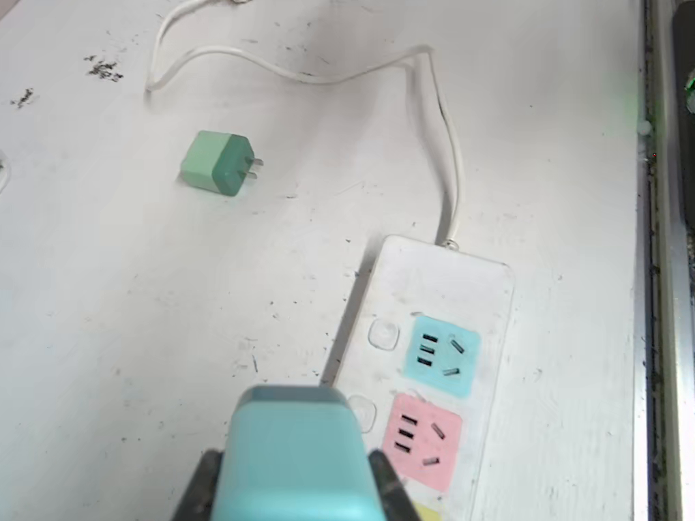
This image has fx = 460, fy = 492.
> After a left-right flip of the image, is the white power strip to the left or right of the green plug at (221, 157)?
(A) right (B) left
B
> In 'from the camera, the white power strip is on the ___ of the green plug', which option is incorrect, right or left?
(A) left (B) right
A
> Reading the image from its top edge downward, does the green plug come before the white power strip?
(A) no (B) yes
B
